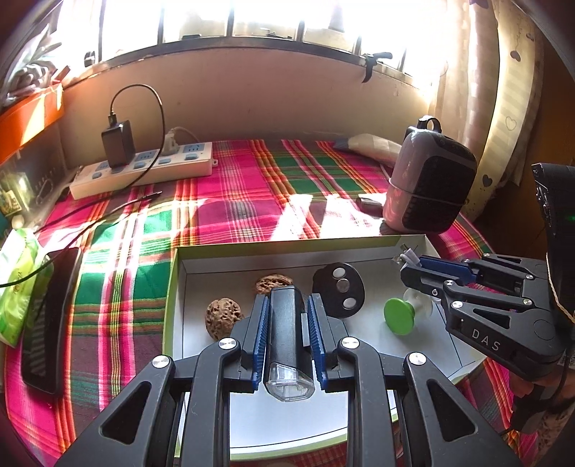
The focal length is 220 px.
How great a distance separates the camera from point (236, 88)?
0.347 m

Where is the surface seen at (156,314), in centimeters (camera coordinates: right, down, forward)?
(-10.5, 5.7, 14.9)

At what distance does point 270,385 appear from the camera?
0.277 feet

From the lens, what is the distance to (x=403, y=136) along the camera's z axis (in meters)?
0.508

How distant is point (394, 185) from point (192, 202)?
23.6cm

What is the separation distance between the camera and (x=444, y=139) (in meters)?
0.173

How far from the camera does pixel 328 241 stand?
0.181m

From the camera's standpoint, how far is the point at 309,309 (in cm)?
10.6

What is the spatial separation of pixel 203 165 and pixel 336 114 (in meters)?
0.333

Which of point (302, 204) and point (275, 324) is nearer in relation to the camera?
point (275, 324)

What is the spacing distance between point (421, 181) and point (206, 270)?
228 millimetres

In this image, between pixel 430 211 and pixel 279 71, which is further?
pixel 279 71

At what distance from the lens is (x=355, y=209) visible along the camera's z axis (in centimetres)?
27.5

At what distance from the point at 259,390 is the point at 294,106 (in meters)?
0.480

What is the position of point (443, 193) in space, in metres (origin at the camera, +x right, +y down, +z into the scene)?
(0.180, -0.058, 0.205)

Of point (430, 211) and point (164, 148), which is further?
point (164, 148)

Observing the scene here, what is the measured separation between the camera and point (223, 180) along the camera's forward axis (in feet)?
0.951

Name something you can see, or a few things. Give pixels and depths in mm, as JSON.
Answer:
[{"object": "tray", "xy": [287, 249], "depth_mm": 178}, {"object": "disc", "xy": [339, 289], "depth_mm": 165}]
